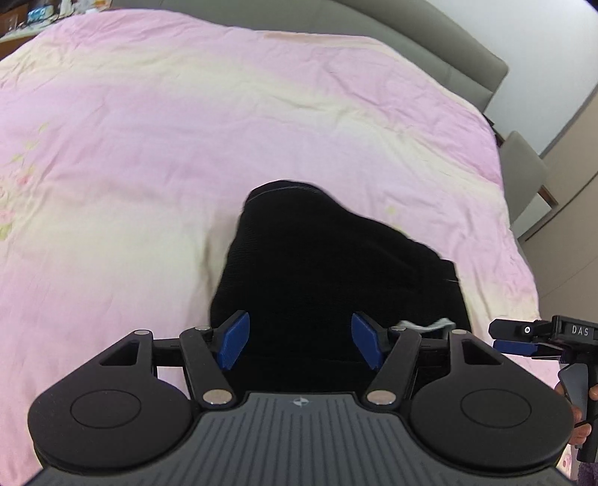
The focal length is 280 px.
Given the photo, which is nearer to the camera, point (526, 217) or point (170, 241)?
point (170, 241)

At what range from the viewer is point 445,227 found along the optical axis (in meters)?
0.48

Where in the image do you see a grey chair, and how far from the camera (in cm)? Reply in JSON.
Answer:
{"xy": [524, 169], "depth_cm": 96.7}

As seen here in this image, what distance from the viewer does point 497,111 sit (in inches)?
44.80

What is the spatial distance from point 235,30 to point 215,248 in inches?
30.31

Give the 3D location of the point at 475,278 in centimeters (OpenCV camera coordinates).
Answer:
(31.9, 5.5, 43.3)

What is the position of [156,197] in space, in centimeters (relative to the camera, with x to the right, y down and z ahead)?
(-15.4, -5.4, 26.6)

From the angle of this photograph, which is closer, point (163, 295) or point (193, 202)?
point (163, 295)

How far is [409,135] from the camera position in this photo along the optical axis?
0.67 meters

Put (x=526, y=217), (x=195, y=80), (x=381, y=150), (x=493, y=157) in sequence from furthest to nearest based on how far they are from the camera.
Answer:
(x=526, y=217)
(x=493, y=157)
(x=381, y=150)
(x=195, y=80)

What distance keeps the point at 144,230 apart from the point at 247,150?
7.63 inches

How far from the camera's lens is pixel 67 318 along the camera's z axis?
160 mm

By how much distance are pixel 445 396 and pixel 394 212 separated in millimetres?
399

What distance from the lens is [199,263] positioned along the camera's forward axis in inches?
9.65

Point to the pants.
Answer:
(329, 268)

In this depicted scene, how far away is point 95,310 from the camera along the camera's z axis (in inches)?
6.95

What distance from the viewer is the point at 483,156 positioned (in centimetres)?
80.2

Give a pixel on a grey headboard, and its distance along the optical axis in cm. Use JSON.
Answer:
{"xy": [429, 34], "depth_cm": 84.6}

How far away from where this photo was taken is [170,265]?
231 mm

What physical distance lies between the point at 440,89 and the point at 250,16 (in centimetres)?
78.2
